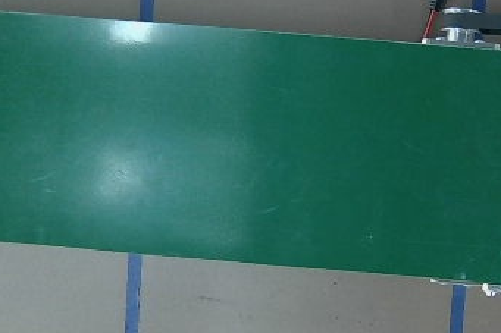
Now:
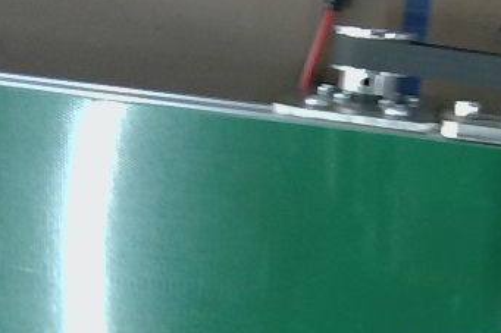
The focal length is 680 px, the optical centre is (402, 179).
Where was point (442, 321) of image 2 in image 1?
out of view
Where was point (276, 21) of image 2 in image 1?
[404, 19]
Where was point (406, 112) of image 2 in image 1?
[483, 41]
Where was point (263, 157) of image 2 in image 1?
[418, 63]
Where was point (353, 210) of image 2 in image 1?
[461, 87]
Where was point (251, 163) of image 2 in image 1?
[412, 66]
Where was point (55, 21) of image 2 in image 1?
[286, 26]
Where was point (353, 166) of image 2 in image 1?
[461, 65]
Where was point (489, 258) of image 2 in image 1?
out of view
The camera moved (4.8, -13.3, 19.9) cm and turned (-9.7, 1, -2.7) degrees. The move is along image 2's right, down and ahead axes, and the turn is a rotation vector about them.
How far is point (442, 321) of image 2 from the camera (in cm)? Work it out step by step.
Same point in image 1: out of view, so can't triangulate
Depth: about 20.8 cm
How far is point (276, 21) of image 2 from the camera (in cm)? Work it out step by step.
Same point in image 1: (404, 19)
Lens distortion: small
Corrected for the turn = (404, 19) rotated by (9.7, -1, 2.7) degrees = (403, -109)
Disparity in y = -109 - 21 = -130 px
Pixels from centre = -109 - 179 = -288 px
Depth = (focal length * move down - pixels from centre * move ahead) / disparity = (680 * (-13.3) - (-288) * 19.9) / (-130) = (-9044 - (-5731.2)) / (-130) = -3312.8 / (-130) = 25.5 cm
